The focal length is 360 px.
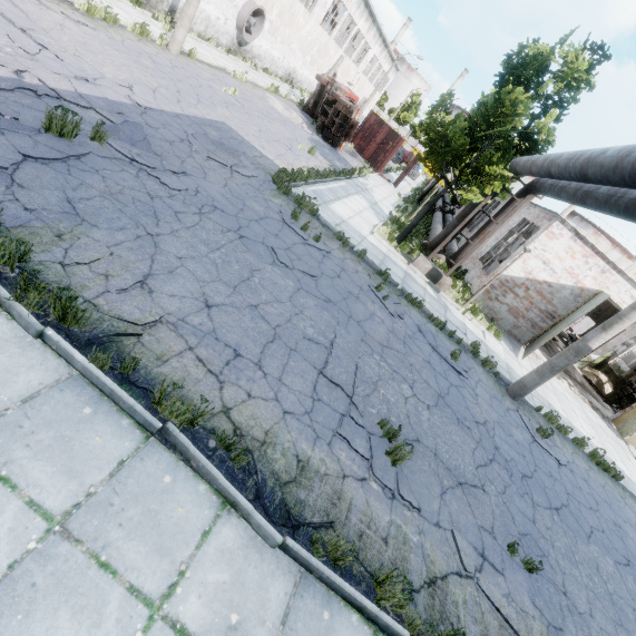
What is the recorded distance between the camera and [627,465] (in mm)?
13706

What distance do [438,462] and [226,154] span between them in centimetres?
972

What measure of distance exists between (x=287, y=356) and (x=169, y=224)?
10.4 feet

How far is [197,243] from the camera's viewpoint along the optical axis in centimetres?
643

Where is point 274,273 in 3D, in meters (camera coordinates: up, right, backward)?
(0.94, -0.89, -7.36)

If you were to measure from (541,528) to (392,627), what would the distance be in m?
4.87

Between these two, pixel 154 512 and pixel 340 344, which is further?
pixel 340 344

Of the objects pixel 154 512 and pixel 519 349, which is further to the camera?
pixel 519 349

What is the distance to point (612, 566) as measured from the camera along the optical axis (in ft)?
24.8

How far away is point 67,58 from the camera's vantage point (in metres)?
8.25

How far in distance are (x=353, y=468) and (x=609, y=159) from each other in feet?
18.7

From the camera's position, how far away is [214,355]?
4.88 meters

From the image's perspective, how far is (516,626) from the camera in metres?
4.77

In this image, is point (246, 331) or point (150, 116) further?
point (150, 116)

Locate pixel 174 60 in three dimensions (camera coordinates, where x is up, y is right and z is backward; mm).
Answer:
(10365, -5767, -14066)

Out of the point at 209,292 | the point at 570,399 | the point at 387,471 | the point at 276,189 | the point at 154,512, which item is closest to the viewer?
the point at 154,512

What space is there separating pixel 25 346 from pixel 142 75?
10747 millimetres

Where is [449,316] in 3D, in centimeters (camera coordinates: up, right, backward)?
(7, 475, -1275)

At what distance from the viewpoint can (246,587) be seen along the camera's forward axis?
329 cm

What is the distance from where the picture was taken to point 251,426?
14.7 feet

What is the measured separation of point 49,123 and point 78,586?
6610 millimetres

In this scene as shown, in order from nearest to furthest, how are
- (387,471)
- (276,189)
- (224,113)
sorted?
(387,471) < (276,189) < (224,113)

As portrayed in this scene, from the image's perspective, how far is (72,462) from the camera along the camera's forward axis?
3138 millimetres
